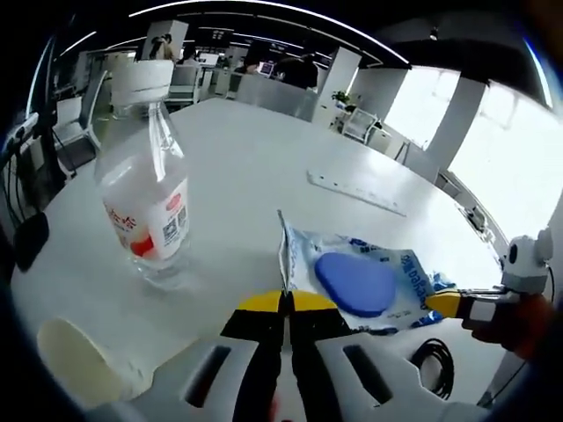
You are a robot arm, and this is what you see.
checking depth order, pixel (x=347, y=271) or the bottle at (x=143, y=180) nearer the camera? Return JSON. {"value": "bottle at (x=143, y=180)"}
checking depth order, pixel (x=347, y=104) or pixel (x=235, y=292) nearer the camera? Return JSON. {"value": "pixel (x=235, y=292)"}
checking depth order, pixel (x=417, y=213) or pixel (x=376, y=130) nearer the camera? Return JSON. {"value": "pixel (x=417, y=213)"}
What's the distance to pixel (x=318, y=165) from the camera position in millimetres? Roughly is fine. Return JSON. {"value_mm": 444}
Report the depth value at pixel (x=270, y=149). Measure in millimetres. Roughly is fine. Return JSON. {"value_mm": 429}
Estimate the distance that separates the bottle at (x=143, y=180) and pixel (x=347, y=104). Measure in millimetres. Roughly is fine. Return JSON. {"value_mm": 3770}
